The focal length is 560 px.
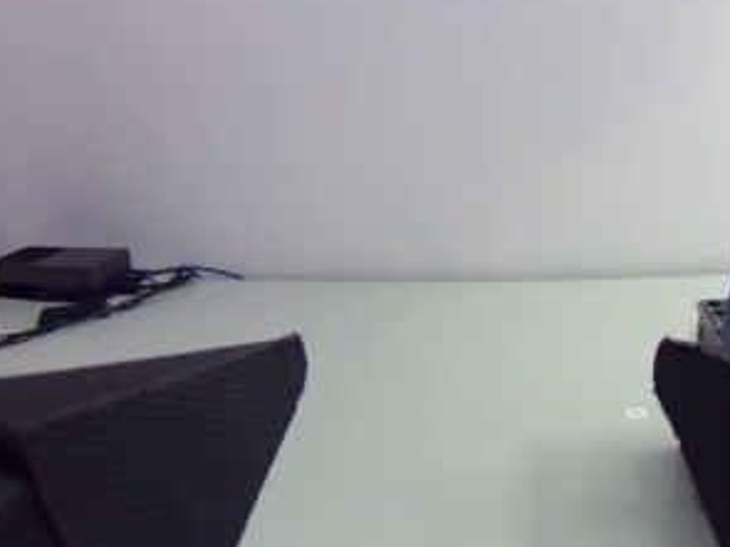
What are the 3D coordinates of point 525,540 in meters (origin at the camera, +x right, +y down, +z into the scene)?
(0.089, 0.165, 0.303)

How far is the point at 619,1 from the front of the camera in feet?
2.12

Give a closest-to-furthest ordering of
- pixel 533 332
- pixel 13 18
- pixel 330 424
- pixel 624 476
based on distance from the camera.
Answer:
pixel 624 476 < pixel 330 424 < pixel 533 332 < pixel 13 18

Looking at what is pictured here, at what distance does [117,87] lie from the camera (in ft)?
2.67

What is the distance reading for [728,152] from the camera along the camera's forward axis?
26.80 inches

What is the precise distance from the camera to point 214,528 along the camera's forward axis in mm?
78

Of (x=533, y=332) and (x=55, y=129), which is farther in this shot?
(x=55, y=129)

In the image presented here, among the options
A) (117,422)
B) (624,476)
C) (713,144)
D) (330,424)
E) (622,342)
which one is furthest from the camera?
(713,144)

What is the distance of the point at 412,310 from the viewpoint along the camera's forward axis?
69.5 centimetres

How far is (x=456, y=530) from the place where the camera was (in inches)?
12.63

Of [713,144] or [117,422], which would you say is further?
[713,144]

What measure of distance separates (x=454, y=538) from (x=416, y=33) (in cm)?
63.2

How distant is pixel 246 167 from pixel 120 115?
0.24 m

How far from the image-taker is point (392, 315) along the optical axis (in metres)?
0.69

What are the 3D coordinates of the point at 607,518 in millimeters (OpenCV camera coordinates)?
(144, 160, 307)

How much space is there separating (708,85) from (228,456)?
820 millimetres

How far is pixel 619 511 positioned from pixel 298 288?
1.879 ft

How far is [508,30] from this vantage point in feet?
2.26

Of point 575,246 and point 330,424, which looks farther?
point 575,246

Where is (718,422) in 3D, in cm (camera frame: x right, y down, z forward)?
(5.6, 2.6, 7.6)

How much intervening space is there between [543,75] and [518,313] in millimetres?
327

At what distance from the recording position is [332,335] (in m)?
0.64

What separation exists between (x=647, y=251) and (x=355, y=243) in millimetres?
433
